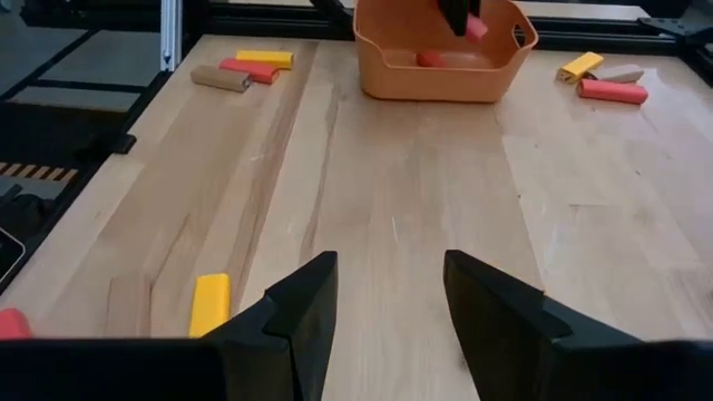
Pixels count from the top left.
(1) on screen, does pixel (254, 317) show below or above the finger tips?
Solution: below
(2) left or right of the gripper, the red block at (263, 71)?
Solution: left
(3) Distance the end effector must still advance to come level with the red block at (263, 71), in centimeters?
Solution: 39.4 centimeters
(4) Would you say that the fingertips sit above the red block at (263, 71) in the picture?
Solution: no
